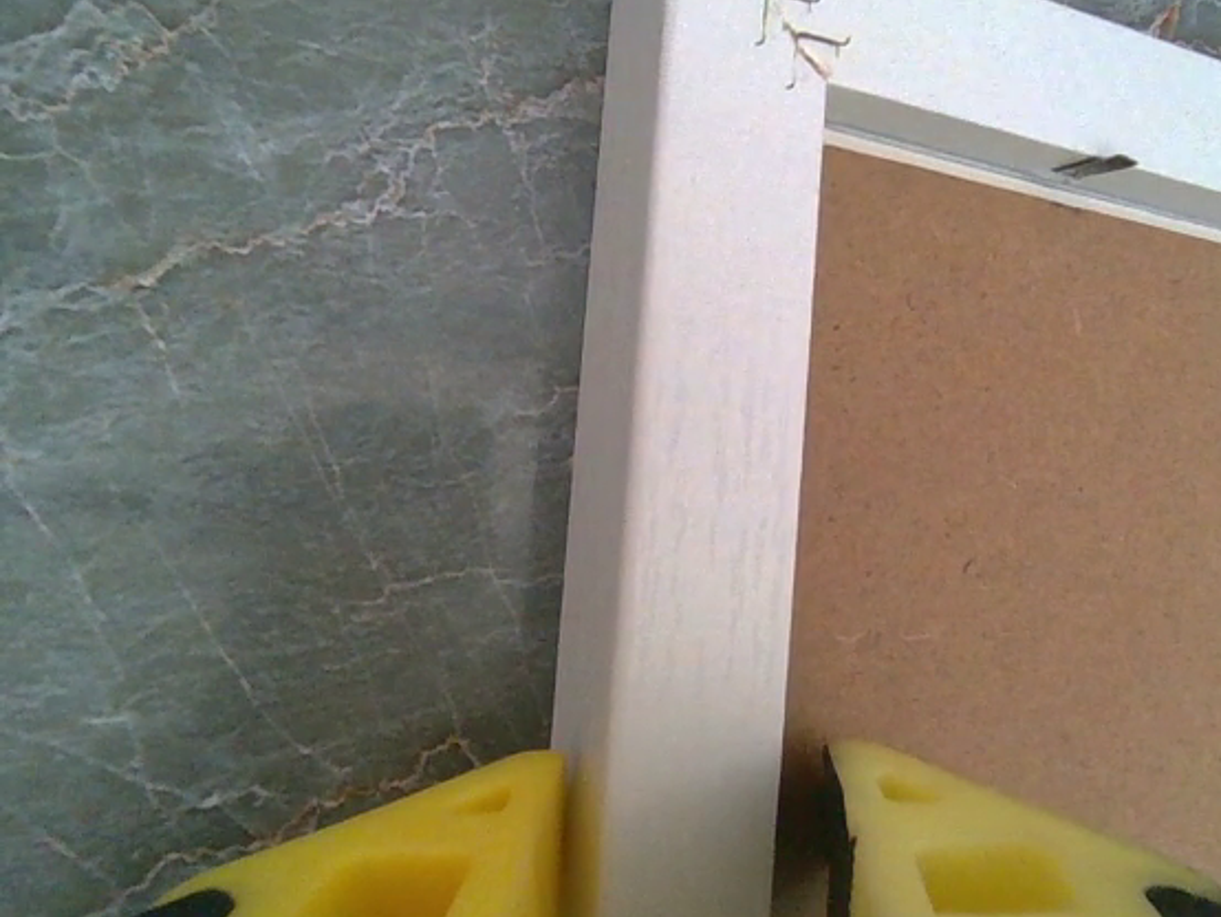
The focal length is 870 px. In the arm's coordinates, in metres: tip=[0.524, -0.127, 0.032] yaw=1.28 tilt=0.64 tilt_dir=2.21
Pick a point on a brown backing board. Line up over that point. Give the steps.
Brown backing board: pixel (1105, 538)
Spot straight below the gripper: (705, 794)
Error right in the picture ≈ 0.061 m
Error up in the picture ≈ 0.026 m
Picture right, in the arm's axes = (cos(yaw), sin(yaw)) = (cos(1.28), sin(1.28)) = (0.287, 0.958)
Picture up, in the arm's axes = (-sin(yaw), cos(yaw)) = (-0.958, 0.287)
Move = error right × picture right + error up × picture up = 0.061 × (0.287, 0.958) + 0.026 × (-0.958, 0.287) = (-0.007, 0.066) m
Goal = tip + move = (0.524, -0.127) + (-0.007, 0.066) = (0.517, -0.061) m
Distance to move = √((-0.007)² + 0.066²) = 0.066 m
Lined up before the move (within 0.02 m)? 0.066 ≥ 0.02, so no
